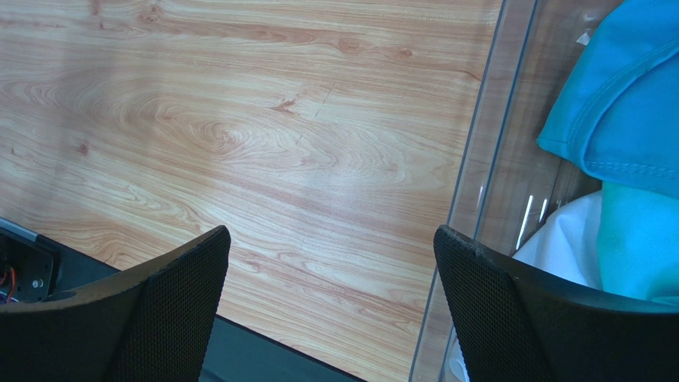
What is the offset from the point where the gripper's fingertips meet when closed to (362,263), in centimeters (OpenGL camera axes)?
(2.2, -4.2, -12.5)

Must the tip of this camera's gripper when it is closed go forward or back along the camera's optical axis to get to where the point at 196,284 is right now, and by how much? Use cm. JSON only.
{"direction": "back", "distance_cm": 3.7}

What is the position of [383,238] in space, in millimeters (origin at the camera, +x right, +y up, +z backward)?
(38, -38, -269)

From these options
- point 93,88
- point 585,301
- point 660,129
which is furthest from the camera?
point 93,88

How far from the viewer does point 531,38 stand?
23.6cm

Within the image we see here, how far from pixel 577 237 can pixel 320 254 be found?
181 mm

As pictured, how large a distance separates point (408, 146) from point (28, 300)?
47.3cm

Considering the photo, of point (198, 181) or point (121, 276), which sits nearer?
point (121, 276)

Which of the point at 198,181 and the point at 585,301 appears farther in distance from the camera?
the point at 198,181

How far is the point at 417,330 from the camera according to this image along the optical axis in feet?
0.850

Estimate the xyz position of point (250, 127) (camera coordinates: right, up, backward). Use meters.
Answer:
(-0.078, 0.057, -0.313)

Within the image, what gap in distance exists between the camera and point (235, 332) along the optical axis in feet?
1.024

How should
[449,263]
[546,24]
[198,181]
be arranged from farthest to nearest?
[198,181], [546,24], [449,263]

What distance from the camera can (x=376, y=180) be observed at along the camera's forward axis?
27.2cm

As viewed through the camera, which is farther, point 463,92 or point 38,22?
point 38,22

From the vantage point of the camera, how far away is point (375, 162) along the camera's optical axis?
0.273 metres

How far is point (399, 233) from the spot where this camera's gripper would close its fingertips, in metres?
0.127

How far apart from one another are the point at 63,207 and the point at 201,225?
204 millimetres

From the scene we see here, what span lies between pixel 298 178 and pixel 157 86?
0.626ft

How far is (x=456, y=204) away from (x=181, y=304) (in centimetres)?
20.3

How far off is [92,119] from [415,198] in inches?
14.55

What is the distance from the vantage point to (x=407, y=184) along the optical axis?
26.4 cm

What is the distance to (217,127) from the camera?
32.6cm

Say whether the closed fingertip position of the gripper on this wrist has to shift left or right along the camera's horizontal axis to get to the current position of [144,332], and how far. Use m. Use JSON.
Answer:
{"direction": "left", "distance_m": 0.046}

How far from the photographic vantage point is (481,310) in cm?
10.1

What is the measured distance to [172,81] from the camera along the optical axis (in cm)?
34.6

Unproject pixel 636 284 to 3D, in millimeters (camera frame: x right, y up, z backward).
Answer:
(153, -48, -172)
